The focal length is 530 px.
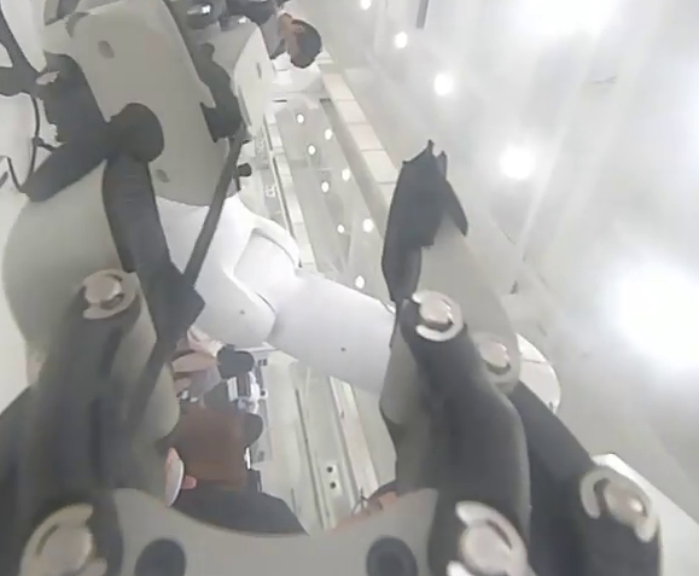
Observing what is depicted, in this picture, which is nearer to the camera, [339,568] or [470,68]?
[339,568]

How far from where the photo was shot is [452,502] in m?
0.070

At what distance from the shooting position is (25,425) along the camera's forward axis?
7.2 centimetres

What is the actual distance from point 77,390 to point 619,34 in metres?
5.115

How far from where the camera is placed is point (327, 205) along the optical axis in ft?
22.548

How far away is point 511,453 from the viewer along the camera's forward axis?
7.9 centimetres

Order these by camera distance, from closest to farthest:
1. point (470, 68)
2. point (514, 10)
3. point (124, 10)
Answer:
point (124, 10), point (514, 10), point (470, 68)

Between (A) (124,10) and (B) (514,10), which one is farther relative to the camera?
(B) (514,10)

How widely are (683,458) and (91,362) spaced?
5481 millimetres

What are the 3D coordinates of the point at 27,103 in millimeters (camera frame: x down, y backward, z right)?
(-907, -2342, -1585)

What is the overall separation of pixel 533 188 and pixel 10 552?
5668mm

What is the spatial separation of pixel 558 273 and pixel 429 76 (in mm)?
2785

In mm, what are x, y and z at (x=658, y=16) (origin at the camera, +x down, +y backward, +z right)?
(-2058, -3950, 2274)

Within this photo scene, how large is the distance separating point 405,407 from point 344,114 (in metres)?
7.659

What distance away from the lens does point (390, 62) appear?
7026 millimetres

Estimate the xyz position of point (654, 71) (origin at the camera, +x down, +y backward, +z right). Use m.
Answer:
(-1.677, -4.086, 2.273)

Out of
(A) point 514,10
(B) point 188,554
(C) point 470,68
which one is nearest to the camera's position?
(B) point 188,554

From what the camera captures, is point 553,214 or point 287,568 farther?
point 553,214

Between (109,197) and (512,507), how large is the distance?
0.293ft

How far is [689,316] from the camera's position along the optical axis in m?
4.433

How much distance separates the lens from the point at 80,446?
0.070 meters

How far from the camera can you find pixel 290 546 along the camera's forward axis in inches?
2.63

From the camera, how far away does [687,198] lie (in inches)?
164.39
